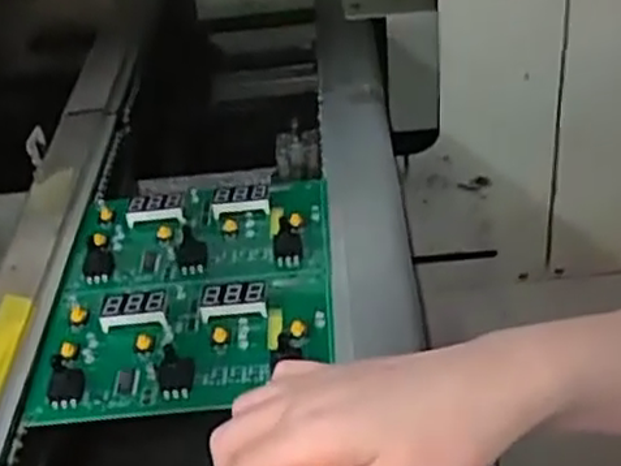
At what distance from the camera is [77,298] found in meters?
0.518

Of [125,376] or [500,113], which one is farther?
[500,113]

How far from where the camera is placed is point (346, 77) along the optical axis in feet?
2.205

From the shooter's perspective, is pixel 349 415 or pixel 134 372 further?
pixel 134 372

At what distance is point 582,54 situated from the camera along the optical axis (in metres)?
0.657

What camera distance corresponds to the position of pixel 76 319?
0.502m

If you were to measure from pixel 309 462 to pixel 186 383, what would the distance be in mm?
156

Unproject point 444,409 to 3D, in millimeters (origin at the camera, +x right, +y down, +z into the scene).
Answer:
(49, 64, 308)

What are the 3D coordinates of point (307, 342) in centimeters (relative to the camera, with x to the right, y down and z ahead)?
(-0.1, 6.2, 47.5)

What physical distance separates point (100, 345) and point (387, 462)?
0.237 meters

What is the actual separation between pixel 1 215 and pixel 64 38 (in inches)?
12.61

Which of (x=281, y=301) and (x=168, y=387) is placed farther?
(x=281, y=301)

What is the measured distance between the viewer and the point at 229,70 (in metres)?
1.002

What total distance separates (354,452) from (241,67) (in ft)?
2.458

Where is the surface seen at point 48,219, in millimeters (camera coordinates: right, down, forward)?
(-176, -9, 569)

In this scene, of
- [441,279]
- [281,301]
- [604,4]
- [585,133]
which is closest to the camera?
[281,301]

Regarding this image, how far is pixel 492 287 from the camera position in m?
0.807

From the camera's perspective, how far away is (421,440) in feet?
0.991

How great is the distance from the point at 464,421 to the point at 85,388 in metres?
0.233

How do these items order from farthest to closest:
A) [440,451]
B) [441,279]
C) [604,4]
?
[441,279], [604,4], [440,451]

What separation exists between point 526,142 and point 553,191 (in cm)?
6.2

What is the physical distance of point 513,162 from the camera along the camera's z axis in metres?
0.718

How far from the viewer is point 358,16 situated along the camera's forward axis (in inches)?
29.57
